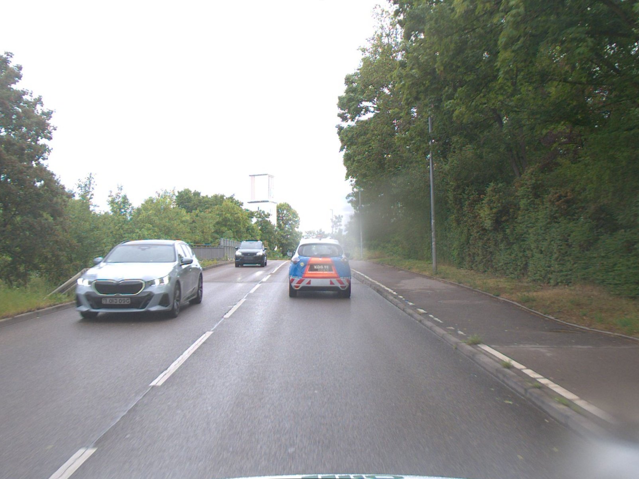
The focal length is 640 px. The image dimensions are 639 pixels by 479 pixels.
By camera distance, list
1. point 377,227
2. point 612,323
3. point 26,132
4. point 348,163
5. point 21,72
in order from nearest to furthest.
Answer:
1. point 612,323
2. point 26,132
3. point 21,72
4. point 348,163
5. point 377,227

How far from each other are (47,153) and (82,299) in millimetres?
4115

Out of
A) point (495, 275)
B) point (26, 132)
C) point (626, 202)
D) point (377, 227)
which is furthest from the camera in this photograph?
point (377, 227)

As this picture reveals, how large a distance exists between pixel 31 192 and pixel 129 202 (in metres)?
53.7

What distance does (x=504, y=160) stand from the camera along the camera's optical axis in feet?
79.4

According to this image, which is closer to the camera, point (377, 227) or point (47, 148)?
point (47, 148)

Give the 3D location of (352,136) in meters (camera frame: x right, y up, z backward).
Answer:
(2.05, 6.07, -39.69)

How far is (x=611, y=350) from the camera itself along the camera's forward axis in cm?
828

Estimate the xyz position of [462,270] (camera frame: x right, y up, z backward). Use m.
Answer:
(5.36, -1.12, -24.16)

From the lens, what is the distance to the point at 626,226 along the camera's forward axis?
14.6 m

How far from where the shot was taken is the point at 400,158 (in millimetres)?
34392

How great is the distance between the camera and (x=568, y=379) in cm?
670

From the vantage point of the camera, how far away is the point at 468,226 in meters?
25.6

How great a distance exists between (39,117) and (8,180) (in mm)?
1959

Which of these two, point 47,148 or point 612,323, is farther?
point 47,148

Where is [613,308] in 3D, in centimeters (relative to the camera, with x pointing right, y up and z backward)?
(544, -123, -1196)

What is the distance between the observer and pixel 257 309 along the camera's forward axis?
1438cm

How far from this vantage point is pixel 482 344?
29.7 feet

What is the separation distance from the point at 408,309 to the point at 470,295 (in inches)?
123

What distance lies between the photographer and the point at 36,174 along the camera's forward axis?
1591 centimetres

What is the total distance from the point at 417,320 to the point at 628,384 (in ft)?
21.3

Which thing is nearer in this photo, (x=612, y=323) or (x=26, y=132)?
(x=612, y=323)

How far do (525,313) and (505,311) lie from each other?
1.47ft
